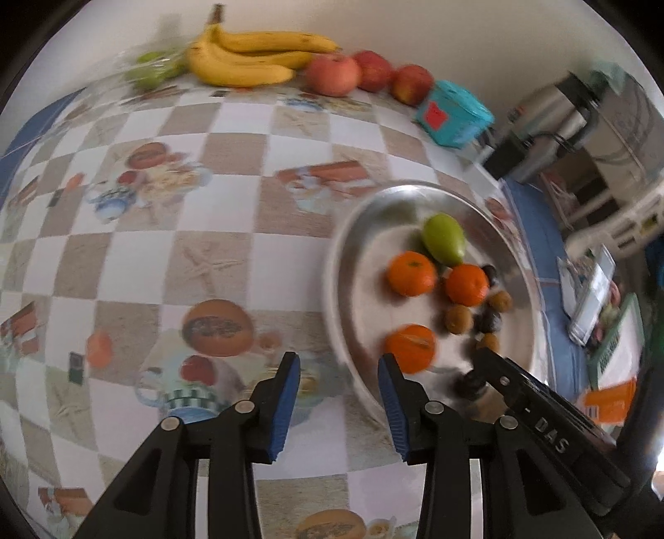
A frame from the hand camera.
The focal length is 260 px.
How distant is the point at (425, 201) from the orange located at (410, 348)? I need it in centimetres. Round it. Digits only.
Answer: 14
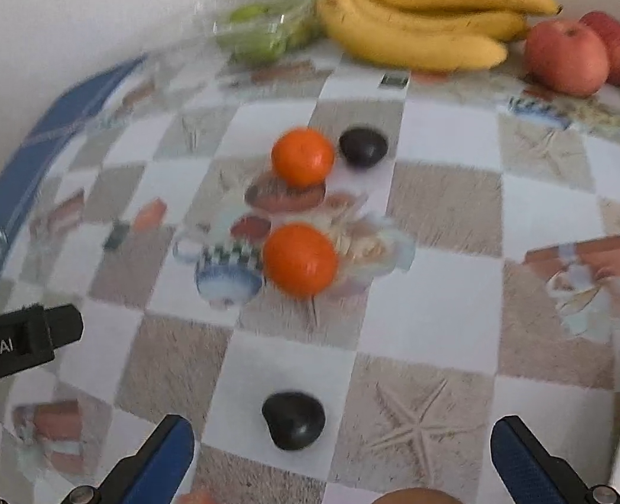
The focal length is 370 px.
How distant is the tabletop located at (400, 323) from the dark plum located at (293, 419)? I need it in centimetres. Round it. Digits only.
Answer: 7
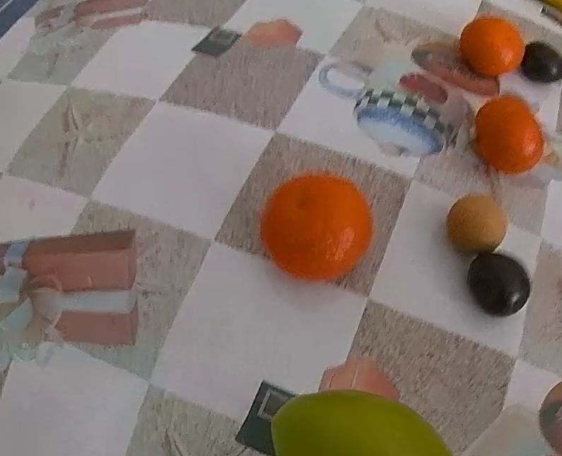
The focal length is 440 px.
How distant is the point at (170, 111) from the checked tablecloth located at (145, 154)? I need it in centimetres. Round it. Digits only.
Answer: 3
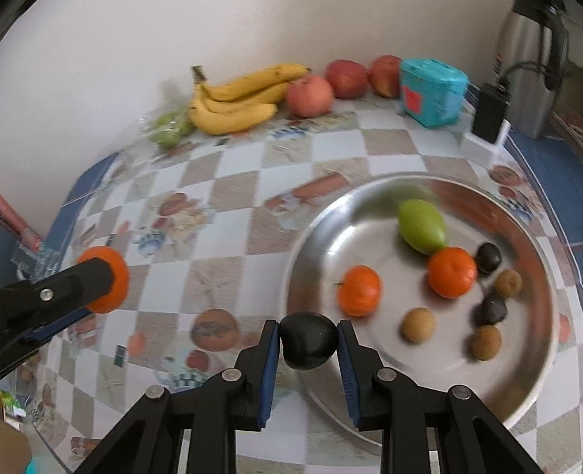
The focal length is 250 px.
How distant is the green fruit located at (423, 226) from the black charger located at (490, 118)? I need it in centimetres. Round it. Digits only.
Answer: 18
